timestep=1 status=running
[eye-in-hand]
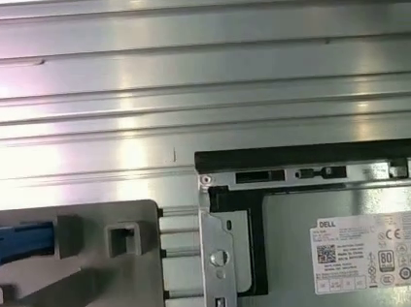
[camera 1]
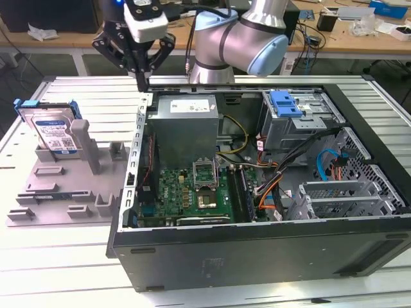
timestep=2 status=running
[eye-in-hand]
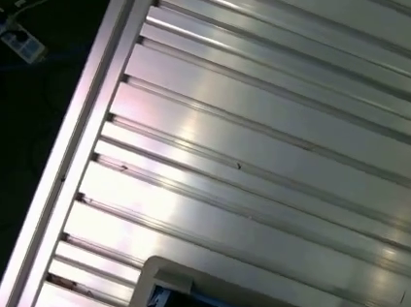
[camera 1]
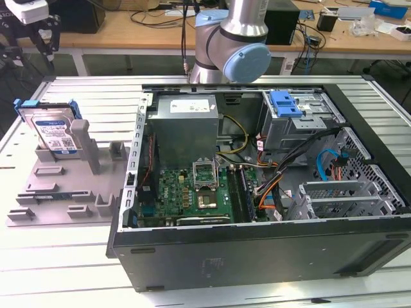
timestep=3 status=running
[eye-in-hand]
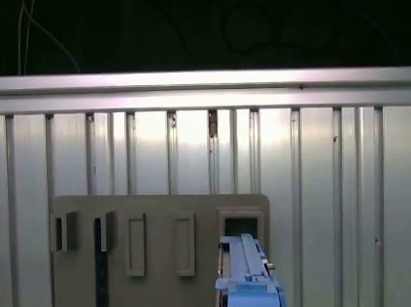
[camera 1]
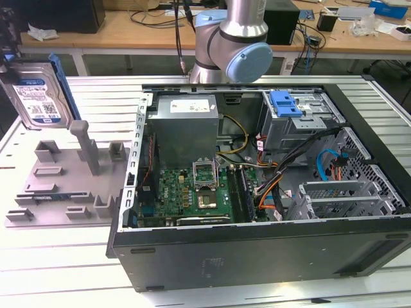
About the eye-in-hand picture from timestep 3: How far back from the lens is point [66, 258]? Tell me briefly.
14.6 inches from the camera.

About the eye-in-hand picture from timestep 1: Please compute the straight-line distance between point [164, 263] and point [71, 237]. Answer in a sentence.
I'd say 3.5 inches.

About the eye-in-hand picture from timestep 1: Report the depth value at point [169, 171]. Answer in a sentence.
Its depth is about 14.9 inches.

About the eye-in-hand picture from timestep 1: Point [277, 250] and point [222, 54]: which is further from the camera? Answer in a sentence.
I think point [222, 54].

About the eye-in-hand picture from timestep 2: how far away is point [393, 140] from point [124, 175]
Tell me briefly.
About 10.2 inches apart.

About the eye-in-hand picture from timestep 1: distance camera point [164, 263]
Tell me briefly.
Looks like 14.4 inches.

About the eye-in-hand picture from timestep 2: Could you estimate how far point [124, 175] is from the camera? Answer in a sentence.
Point [124, 175] sits about 14.4 inches away.

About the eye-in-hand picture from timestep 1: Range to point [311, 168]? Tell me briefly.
Depth: 8.1 inches.

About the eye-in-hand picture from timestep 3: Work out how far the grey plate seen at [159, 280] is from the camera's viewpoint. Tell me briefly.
Estimated at 14.2 inches.

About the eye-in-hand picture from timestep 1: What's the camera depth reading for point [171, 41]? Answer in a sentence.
I'd estimate 15.5 inches.

